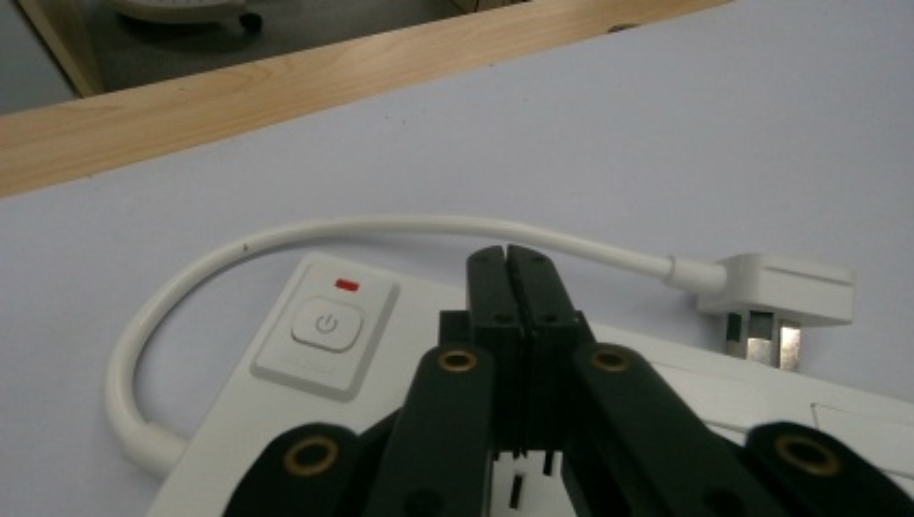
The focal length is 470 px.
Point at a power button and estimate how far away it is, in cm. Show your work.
Pixel: (328, 319)
Edge pixels: (297, 317), (359, 333)
Span in the image = sqrt((359 - 297)**2 + (333 - 317)**2) = 64 px
Real span ~ 1.8 cm
Distance from the camera = focal length * real span / span in the image = 470 * 1.8 / 64 = 13.2 cm
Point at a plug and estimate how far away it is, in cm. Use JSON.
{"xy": [785, 296], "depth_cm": 13.8}
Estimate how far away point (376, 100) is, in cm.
23.9
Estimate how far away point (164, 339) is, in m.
0.149
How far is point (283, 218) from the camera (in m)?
0.186
